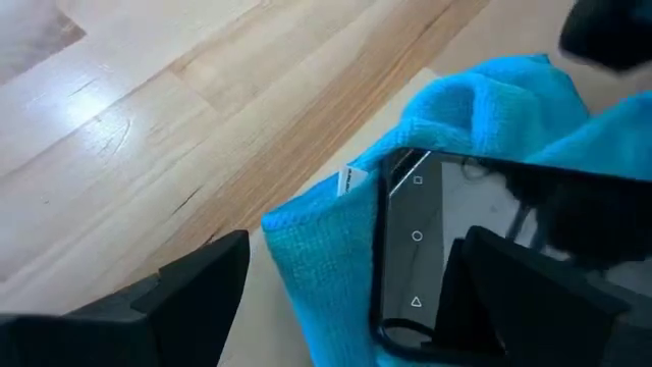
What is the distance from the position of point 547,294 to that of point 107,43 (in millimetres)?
225

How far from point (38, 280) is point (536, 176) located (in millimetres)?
201

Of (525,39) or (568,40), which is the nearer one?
(568,40)

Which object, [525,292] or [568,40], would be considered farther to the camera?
[568,40]

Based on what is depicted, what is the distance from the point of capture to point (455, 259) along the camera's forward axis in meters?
0.113

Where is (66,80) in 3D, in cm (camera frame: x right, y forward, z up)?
(-13.6, 16.9, 5.5)

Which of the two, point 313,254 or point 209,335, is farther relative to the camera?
point 313,254

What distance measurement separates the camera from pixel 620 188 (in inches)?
4.77

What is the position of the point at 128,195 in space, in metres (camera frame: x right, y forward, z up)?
(-0.090, 0.148, -0.004)

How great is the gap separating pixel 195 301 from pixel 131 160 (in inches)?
4.32

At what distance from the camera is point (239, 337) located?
5.13 inches

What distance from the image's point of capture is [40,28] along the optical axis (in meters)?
0.181

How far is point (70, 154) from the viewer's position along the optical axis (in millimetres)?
153

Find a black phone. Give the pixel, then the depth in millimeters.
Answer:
[418, 240], 115 millimeters

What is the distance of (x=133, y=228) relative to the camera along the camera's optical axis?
0.143 metres

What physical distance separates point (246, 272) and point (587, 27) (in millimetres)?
176

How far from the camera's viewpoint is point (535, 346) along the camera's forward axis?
76mm

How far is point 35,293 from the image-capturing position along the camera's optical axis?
0.429 ft
